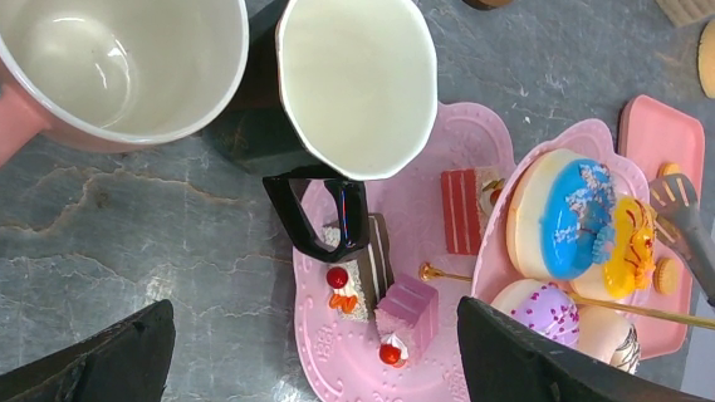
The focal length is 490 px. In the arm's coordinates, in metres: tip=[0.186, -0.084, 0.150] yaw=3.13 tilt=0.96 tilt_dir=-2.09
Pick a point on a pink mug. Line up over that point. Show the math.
Pink mug: pixel (116, 47)
Where the gripper would land: (164, 271)
Error right in the image ≈ -0.025 m
Error up in the image ≈ 0.112 m
Image right, in the arm's axes = (cos(yaw), sin(yaw)) = (cos(3.13), sin(3.13)) = (-1.000, 0.012)
Image up, in the arm's axes = (-sin(yaw), cos(yaw)) = (-0.012, -1.000)
Move = error right × image right + error up × image up = -0.025 × (-1.000, 0.012) + 0.112 × (-0.012, -1.000) = (0.024, -0.112) m
Goal = tip + move = (0.186, -0.084) + (0.024, -0.112) = (0.210, -0.196) m
Distance to move = √(0.024² + (-0.112)²) = 0.115 m
Lined up before moving (within 0.02 m)? 0.115 ≥ 0.02, so no
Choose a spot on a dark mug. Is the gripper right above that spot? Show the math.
Dark mug: pixel (333, 104)
Where the gripper would land: (164, 271)
Error right in the image ≈ 0.070 m
Error up in the image ≈ 0.087 m
Image right, in the arm's axes = (cos(yaw), sin(yaw)) = (cos(3.13), sin(3.13)) = (-1.000, 0.012)
Image up, in the arm's axes = (-sin(yaw), cos(yaw)) = (-0.012, -1.000)
Move = error right × image right + error up × image up = 0.070 × (-1.000, 0.012) + 0.087 × (-0.012, -1.000) = (-0.071, -0.086) m
Goal = tip + move = (0.186, -0.084) + (-0.071, -0.086) = (0.115, -0.170) m
Distance to move = √((-0.071)² + (-0.086)²) = 0.112 m
Lined up (within 0.02 m)? 0.112 ≥ 0.02, so no
